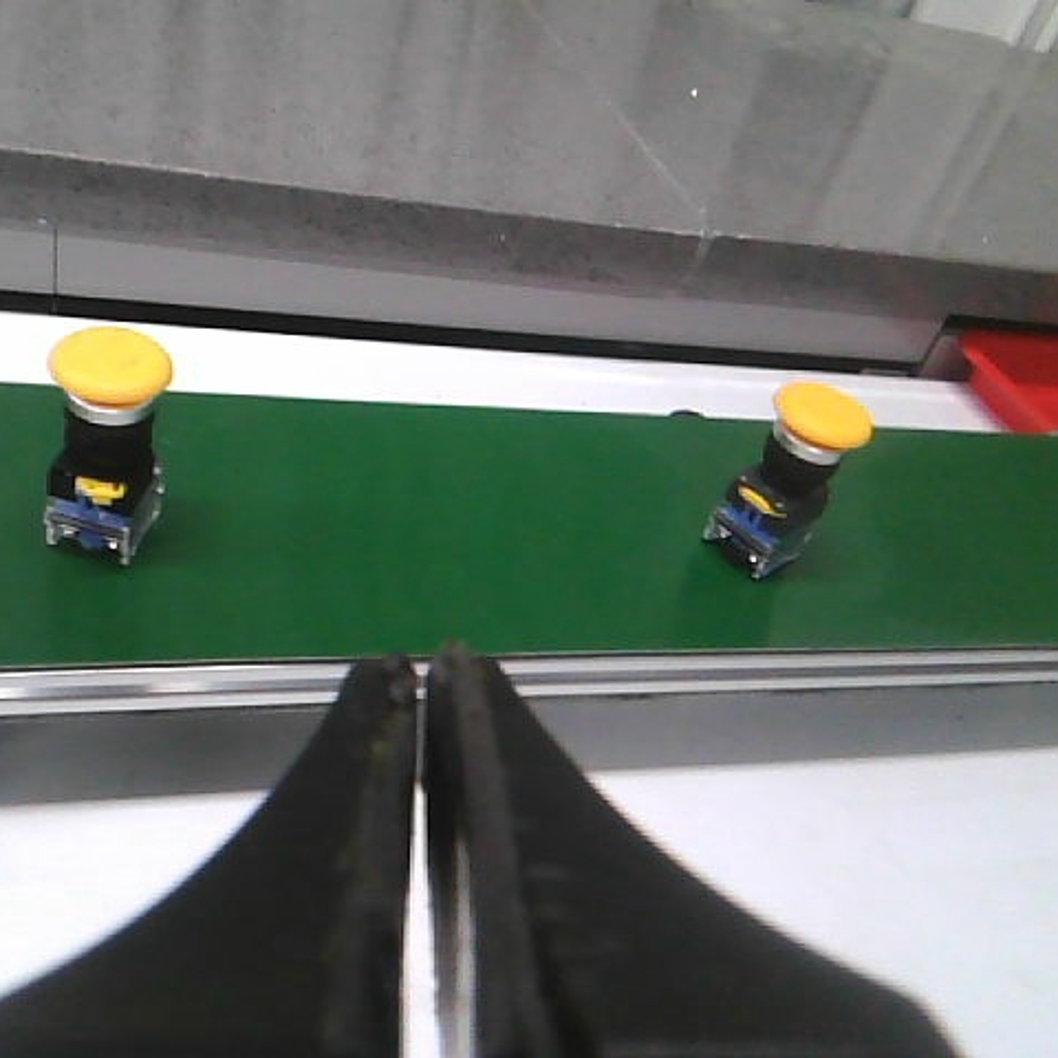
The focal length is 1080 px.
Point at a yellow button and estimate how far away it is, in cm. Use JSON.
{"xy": [104, 364], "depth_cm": 33.8}
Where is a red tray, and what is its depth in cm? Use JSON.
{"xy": [1041, 384], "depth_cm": 78.4}
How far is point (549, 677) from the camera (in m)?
0.39
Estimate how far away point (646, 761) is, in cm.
44.9
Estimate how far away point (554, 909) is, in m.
0.07
